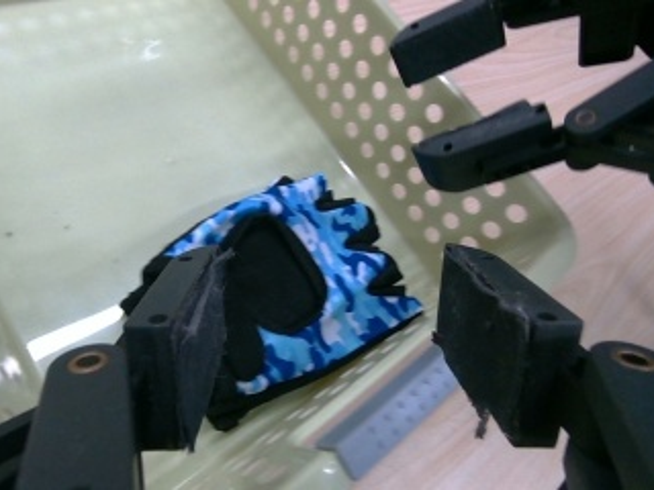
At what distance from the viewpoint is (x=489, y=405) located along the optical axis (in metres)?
0.082

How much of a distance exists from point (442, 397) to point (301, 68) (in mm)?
205

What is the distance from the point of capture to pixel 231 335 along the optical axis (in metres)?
0.169

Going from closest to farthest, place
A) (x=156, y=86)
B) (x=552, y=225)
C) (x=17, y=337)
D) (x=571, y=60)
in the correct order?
(x=17, y=337) → (x=552, y=225) → (x=156, y=86) → (x=571, y=60)

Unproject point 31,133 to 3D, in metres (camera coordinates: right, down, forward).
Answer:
(-0.141, -0.053, 0.201)

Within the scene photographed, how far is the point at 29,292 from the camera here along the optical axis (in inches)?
6.79

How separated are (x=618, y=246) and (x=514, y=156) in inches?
10.14

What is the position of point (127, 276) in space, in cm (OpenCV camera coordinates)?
(-8.9, 1.4, 19.1)

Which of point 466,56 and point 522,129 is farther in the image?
point 466,56

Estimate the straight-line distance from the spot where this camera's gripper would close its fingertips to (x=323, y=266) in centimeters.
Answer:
9.0

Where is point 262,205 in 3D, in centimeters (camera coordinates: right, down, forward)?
(-2.8, -1.7, 19.3)

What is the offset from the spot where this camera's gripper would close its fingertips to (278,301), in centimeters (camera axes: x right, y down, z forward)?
(-2.3, 1.7, 7.6)

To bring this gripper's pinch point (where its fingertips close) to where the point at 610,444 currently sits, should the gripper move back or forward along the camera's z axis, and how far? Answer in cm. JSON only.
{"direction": "back", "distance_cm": 5.5}

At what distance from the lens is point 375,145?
0.811 feet

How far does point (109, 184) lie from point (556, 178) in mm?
317

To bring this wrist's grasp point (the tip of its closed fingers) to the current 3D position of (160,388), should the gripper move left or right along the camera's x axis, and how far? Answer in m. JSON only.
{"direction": "left", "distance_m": 0.028}

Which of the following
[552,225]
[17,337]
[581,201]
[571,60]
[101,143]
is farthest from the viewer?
[571,60]

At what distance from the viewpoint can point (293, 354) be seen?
7.10 inches

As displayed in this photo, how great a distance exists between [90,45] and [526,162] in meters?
0.230

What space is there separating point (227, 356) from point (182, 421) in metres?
0.096

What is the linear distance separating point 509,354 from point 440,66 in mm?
136

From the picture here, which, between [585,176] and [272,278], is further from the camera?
[585,176]

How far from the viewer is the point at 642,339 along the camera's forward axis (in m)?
0.307

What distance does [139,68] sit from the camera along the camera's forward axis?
243 millimetres

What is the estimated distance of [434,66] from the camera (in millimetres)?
178

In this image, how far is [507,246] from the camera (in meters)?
0.212

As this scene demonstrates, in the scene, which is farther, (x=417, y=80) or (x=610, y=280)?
(x=610, y=280)
